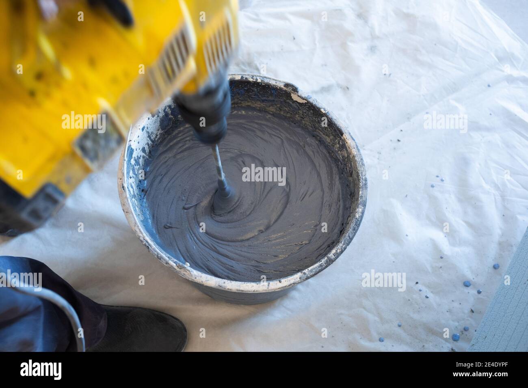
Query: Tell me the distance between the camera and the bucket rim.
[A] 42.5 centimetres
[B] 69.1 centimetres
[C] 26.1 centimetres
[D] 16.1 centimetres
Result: B
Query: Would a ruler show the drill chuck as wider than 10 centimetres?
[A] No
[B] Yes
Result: A
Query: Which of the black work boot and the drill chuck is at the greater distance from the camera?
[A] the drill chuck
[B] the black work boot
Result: B
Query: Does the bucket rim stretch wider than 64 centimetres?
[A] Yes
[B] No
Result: B
